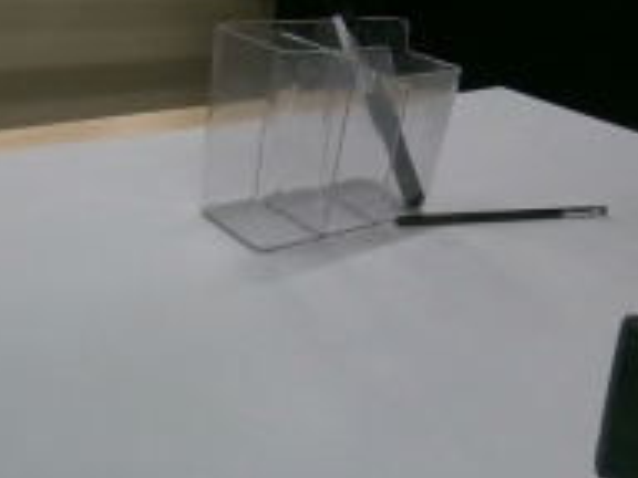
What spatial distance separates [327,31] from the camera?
40.4cm

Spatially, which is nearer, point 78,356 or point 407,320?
point 78,356

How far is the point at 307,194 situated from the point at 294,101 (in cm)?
5.2

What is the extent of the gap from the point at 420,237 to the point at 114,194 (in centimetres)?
17.4

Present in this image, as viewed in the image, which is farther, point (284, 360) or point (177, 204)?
point (177, 204)

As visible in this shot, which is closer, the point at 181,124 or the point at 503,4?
the point at 181,124

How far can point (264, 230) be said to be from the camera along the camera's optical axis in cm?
36.1

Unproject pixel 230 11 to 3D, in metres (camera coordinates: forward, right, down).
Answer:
(1.767, -0.218, -0.545)

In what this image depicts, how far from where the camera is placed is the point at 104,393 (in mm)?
248

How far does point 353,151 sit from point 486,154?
21.8cm

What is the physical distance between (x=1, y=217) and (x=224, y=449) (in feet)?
0.64

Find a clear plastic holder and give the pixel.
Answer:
(327,127)

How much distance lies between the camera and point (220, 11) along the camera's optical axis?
174.8 cm

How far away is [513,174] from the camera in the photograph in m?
0.53

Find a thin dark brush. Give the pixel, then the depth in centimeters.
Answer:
[486,217], 44.8 centimeters

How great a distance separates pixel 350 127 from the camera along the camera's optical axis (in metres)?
0.37

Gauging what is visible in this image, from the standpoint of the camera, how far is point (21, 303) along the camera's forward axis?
0.946 ft

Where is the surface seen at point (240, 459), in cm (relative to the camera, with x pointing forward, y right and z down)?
(23.2, -2.6, 7.3)

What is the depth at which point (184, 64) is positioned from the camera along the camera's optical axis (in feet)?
5.69
